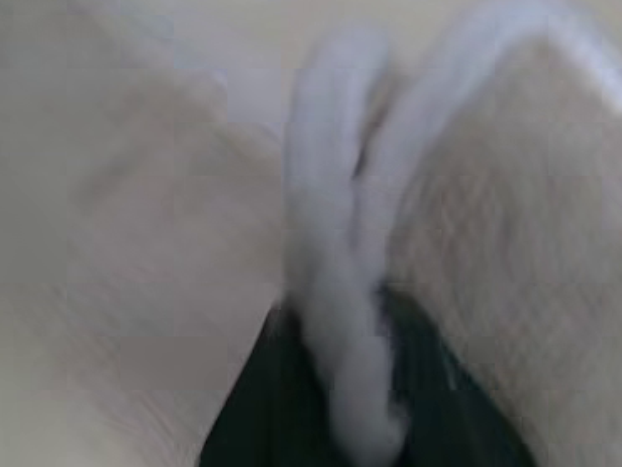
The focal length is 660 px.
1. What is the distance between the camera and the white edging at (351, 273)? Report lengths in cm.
7.5 cm
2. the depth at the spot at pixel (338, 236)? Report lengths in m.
0.075 m
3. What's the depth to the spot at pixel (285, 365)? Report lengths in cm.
6.8 cm
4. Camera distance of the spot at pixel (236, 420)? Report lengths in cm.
6.5 cm
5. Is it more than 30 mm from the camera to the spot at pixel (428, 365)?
Yep
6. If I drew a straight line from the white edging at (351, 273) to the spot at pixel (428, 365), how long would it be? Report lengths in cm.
1.4 cm
